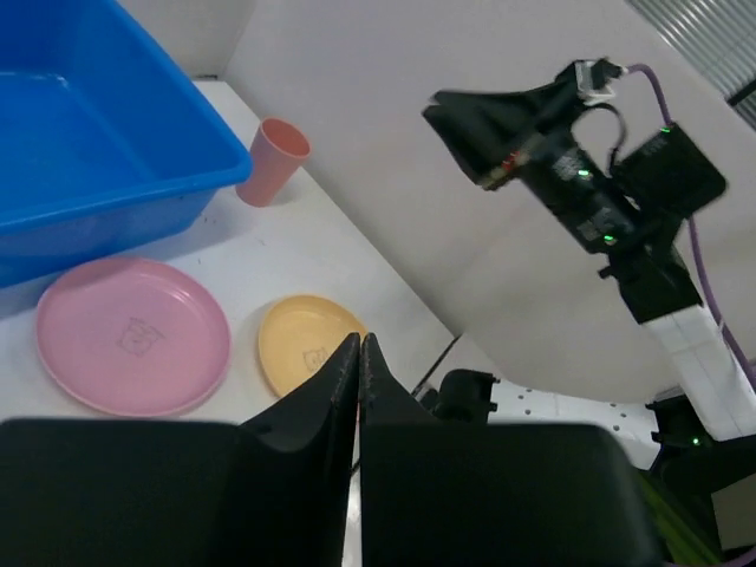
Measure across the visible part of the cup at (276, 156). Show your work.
True size: about 14.4 cm
Endpoints: (255, 205), (291, 125)
Size in the image = sqrt((291 - 255)^2 + (205 - 125)^2) = 88 px
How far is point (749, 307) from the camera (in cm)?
66.9
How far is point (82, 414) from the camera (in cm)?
44.1
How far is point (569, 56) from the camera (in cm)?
66.5
